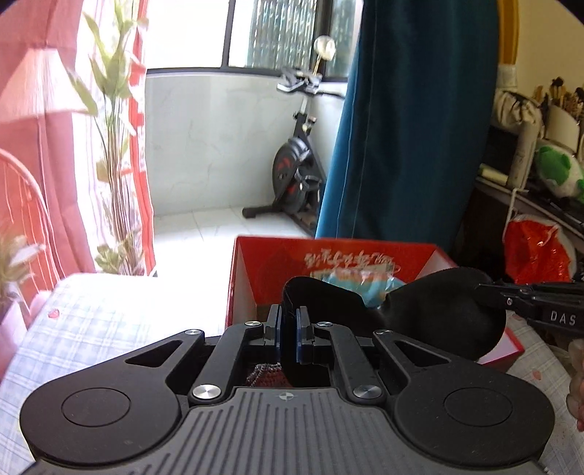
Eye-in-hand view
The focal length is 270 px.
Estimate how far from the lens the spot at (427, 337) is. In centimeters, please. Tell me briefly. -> Estimated at 18.4 centimeters.
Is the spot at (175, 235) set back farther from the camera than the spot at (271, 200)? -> nope
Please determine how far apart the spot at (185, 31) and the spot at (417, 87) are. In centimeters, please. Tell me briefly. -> About 185.4 centimeters apart.
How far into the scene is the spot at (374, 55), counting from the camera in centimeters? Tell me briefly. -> 33.1 centimeters, roughly.
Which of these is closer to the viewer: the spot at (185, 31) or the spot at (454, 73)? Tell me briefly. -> It's the spot at (454, 73).
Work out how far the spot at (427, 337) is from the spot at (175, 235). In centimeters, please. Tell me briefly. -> The distance is about 165.6 centimeters.
